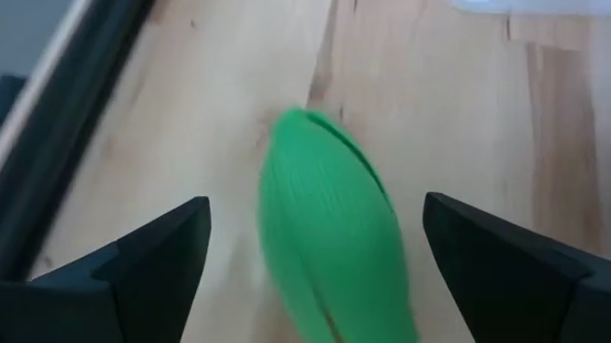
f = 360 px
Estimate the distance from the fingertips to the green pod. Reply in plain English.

Straight-line range from the fingertips to the green pod: 0.9 centimetres.

